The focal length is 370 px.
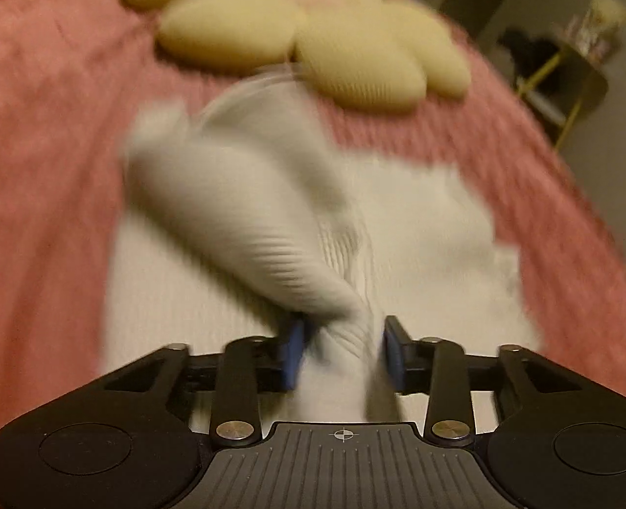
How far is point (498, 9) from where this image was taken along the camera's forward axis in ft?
7.357

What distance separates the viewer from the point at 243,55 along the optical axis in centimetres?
31.7

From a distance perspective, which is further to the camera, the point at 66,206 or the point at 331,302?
the point at 66,206

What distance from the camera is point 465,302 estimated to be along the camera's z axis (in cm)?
23.8

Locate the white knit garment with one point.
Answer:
[263,216]

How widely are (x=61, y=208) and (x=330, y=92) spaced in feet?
0.894

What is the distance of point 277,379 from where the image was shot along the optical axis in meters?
0.099

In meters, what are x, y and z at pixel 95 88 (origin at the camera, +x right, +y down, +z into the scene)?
(-0.199, -0.143, 0.261)

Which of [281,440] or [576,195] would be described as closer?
[281,440]

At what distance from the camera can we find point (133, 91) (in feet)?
0.902

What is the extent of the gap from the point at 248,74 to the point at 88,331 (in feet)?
0.948

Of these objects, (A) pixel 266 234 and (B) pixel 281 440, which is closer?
(B) pixel 281 440

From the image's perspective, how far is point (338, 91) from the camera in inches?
13.58

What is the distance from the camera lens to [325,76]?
0.340m

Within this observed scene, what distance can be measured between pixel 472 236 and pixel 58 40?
1.562ft

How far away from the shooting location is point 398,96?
358 millimetres

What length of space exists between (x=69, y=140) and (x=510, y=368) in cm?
30.0

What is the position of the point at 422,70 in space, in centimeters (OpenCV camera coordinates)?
(13.1, -22.4, 39.3)
